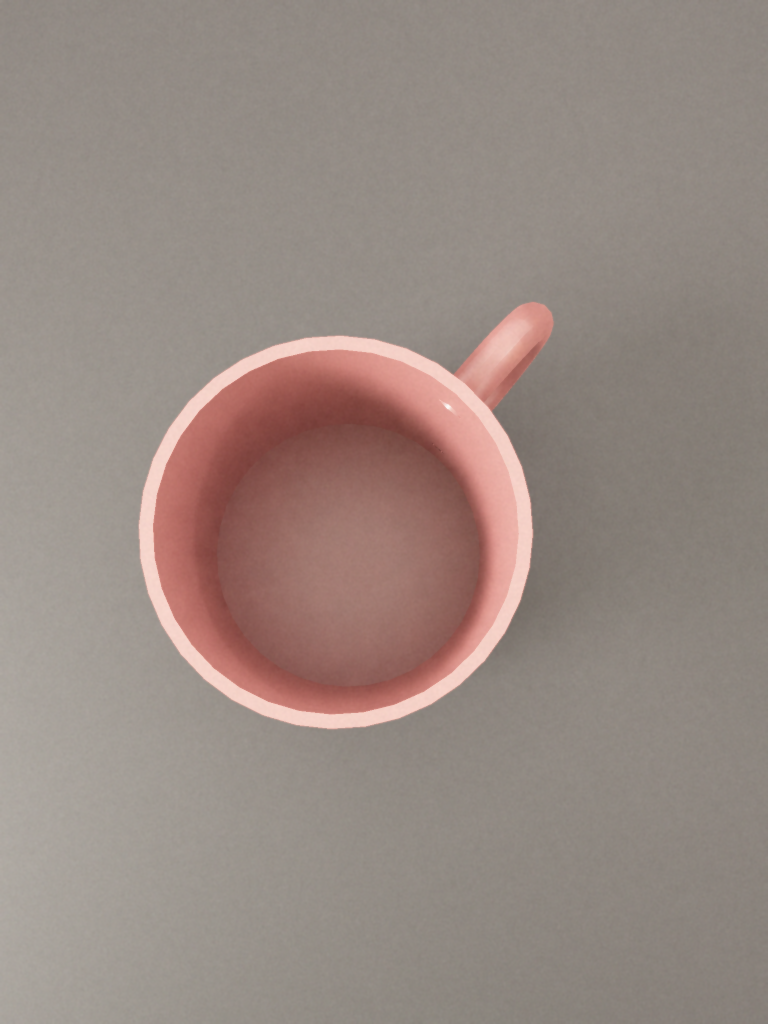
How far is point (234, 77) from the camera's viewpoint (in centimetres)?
40.5

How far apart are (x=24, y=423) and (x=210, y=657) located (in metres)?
0.144

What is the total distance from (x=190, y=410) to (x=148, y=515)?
0.97 inches

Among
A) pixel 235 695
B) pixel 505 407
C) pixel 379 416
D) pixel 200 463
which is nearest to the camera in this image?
pixel 235 695

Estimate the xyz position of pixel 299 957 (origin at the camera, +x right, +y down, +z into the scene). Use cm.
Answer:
(-2.5, 13.2, 38.4)

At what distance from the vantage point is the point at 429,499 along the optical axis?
391 mm

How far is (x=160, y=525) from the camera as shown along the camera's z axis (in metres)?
0.289

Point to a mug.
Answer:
[342,524]

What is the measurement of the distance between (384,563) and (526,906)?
0.363 feet

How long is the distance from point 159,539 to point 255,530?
0.339 feet

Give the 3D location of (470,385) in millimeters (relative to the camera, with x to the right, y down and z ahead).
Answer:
(20, -29, 298)

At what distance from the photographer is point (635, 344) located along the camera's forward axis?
39.9cm

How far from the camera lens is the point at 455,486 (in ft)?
1.283

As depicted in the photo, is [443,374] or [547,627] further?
[547,627]

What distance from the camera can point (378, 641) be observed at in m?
0.387

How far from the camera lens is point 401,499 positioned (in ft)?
1.282

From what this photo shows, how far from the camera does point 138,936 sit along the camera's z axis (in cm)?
38.4

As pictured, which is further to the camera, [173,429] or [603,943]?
[603,943]
